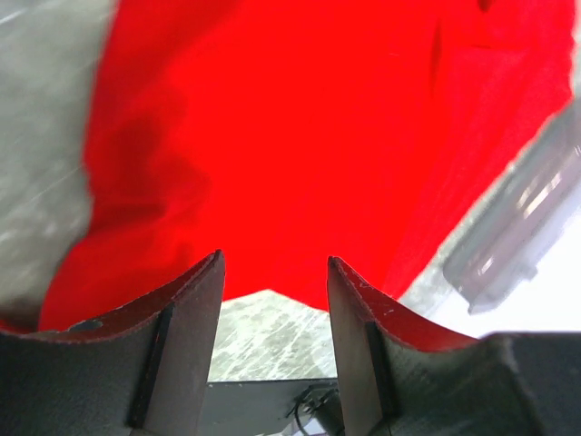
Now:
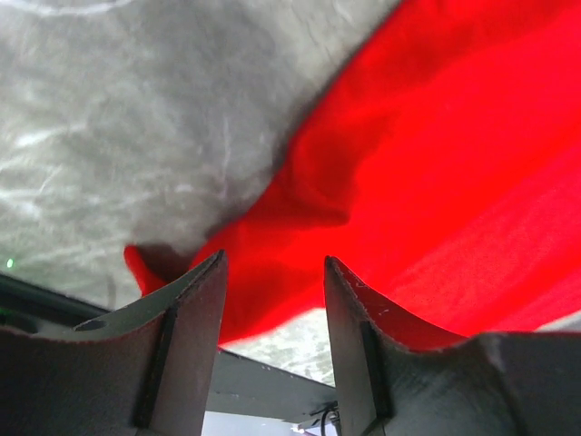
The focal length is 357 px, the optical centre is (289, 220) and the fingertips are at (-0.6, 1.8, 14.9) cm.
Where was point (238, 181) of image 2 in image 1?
[59, 211]
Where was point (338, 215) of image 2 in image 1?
[156, 209]
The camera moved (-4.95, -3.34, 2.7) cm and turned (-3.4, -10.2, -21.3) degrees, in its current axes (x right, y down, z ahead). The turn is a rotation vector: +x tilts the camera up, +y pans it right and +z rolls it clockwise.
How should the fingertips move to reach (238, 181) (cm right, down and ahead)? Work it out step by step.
Match in image 1: (59, 211)
Lens distortion: small
With the camera's turn undone = (59, 211) rotated by (3.4, 10.2, 21.3) degrees = (158, 126)
Disparity in x = 158 - 238 = -80 px
Pixels from centre = 158 - 289 = -131 px
Depth = (focal length * move right - pixels from centre * move ahead) / disparity = (357 * (-4.95) - (-131) * 2.7) / (-80) = (-1767.15 - (-353.7)) / (-80) = -1413.45 / (-80) = 17.7 cm
Right of the camera = (x - centre x) * depth / focal length = (238 - 289) * 17.7 / 357 = -2.5 cm
Down from the camera = (y - centre y) * depth / focal length = (181 - 220) * 17.7 / 357 = -1.9 cm
Offset = (right, down, depth) - fingertips = (-2.5, -1.9, 17.7) - (-0.6, 1.8, 14.9) = (-1.9, -3.7, 2.8) cm
Between the fingers? no
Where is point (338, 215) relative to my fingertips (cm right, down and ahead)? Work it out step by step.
Match in image 1: (156, 209)
Lens distortion: small
With the camera's turn undone = (156, 209) rotated by (3.4, 10.2, 21.3) degrees = (239, 155)
Disparity in x = 239 - 338 = -99 px
Pixels from centre = 239 - 289 = -50 px
Depth = (focal length * move right - pixels from centre * move ahead) / disparity = (357 * (-4.95) - (-50) * 2.7) / (-99) = (-1767.15 - (-135)) / (-99) = -1632.15 / (-99) = 16.5 cm
Right of the camera = (x - centre x) * depth / focal length = (338 - 289) * 16.5 / 357 = 2.3 cm
Down from the camera = (y - centre y) * depth / focal length = (215 - 220) * 16.5 / 357 = -0.2 cm
Offset = (right, down, depth) - fingertips = (2.3, -0.2, 16.5) - (-0.6, 1.8, 14.9) = (2.9, -2.0, 1.6) cm
Between the fingers? no
